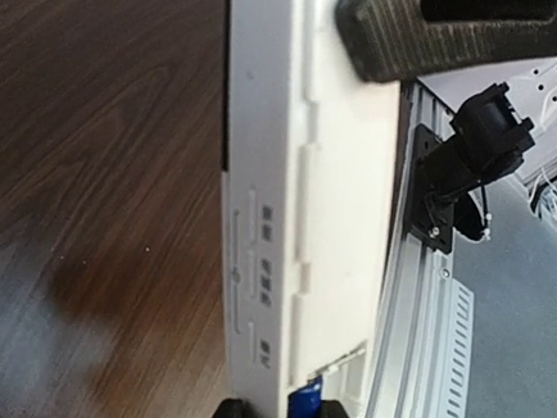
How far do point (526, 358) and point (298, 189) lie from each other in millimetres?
521

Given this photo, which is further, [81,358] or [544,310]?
[544,310]

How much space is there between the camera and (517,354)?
0.445 meters

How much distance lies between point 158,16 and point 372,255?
16.63 inches

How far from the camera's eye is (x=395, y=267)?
41.2 centimetres

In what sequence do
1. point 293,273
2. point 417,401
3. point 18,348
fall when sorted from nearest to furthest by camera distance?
point 293,273 < point 18,348 < point 417,401

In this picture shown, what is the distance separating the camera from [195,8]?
45.8 cm

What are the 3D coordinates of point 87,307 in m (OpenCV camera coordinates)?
(-0.119, 0.062, 0.248)

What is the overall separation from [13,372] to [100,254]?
3.84 inches

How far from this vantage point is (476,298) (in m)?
0.454

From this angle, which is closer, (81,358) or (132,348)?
(81,358)

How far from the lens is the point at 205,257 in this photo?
311 mm

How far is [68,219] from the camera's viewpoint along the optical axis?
0.269 metres

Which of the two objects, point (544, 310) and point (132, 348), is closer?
point (132, 348)

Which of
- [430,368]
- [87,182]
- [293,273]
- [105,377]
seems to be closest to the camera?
[293,273]

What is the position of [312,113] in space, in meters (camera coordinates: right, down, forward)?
(0.005, -0.015, 0.067)

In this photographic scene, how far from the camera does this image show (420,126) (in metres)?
0.561

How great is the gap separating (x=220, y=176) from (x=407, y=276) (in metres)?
0.208

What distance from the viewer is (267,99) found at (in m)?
0.069

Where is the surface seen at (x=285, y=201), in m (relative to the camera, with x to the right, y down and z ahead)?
(0.001, -0.001, 0.070)

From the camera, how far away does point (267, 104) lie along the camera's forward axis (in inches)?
2.71

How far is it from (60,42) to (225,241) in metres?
0.344
